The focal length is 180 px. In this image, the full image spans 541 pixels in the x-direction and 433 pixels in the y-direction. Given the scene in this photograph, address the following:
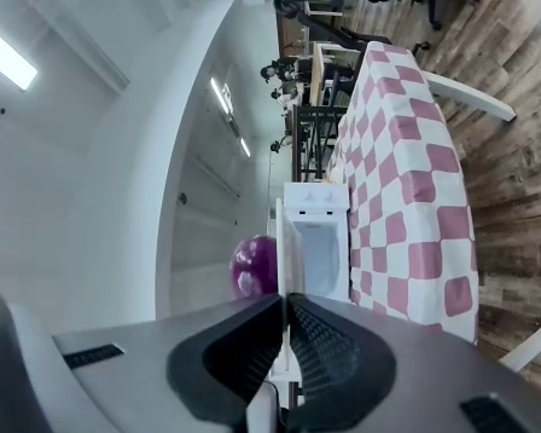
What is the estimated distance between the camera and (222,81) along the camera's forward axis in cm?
382.2

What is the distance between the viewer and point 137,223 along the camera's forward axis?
61.66 inches

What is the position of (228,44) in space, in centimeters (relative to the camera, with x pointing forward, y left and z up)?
(327.0, 109.2, 402.0)

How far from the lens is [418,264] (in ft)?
0.827

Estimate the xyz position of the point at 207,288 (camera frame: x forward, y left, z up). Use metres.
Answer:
(4.213, 1.543, -1.733)

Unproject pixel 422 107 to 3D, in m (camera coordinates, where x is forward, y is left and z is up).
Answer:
(0.302, -0.354, 0.258)

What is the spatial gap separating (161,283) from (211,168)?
10.870 feet

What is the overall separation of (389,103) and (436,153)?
154 millimetres

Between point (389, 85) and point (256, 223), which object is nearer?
point (389, 85)

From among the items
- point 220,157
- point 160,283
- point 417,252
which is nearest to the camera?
point 417,252

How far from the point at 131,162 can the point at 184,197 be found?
1.292m

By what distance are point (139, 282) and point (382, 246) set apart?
1.906 m

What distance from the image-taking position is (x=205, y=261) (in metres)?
4.218

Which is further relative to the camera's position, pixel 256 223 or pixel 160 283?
pixel 256 223

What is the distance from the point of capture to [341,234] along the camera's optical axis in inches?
25.18

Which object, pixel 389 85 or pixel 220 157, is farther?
pixel 220 157

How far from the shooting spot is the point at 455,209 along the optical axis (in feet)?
0.816

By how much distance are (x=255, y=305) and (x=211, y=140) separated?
15.504 ft

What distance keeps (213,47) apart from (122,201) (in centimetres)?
231.5

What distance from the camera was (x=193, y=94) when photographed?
1.788 m

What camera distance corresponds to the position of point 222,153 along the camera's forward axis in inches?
186.89

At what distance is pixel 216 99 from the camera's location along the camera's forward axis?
13.018 ft

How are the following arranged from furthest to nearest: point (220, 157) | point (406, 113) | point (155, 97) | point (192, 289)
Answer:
point (220, 157) → point (192, 289) → point (155, 97) → point (406, 113)
